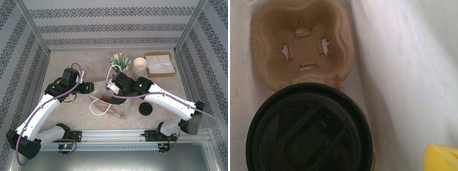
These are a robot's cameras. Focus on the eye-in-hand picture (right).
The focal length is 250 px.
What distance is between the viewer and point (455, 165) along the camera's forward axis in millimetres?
79

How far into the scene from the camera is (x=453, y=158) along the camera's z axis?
8.3cm

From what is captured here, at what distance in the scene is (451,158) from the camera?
0.082 metres

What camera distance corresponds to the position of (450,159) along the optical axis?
0.269 ft

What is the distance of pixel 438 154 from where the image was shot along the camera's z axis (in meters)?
0.088

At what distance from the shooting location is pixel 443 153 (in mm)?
86
